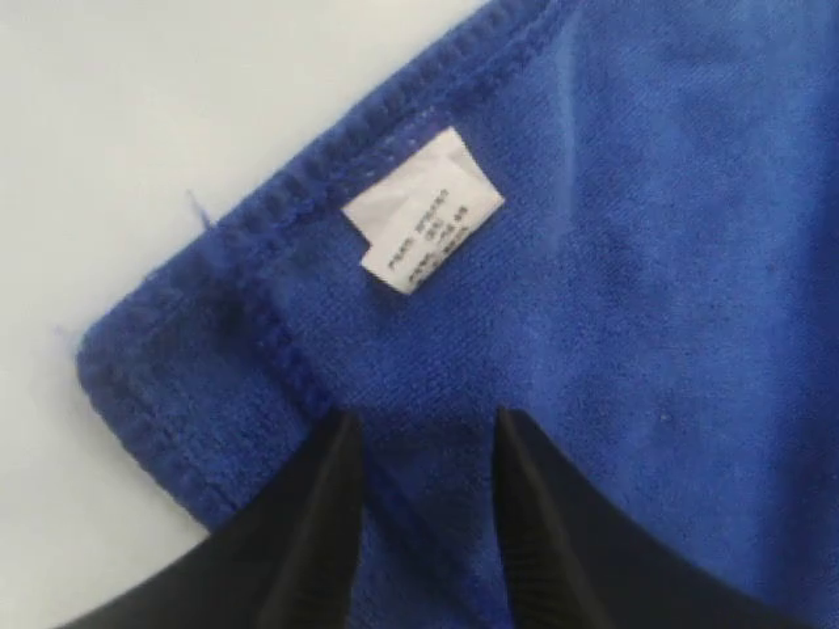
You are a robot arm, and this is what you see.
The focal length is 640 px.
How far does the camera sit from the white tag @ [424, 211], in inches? 4.6 in.
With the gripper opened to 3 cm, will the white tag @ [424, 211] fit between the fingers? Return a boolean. True
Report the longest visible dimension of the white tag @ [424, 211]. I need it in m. It's 0.029 m long.
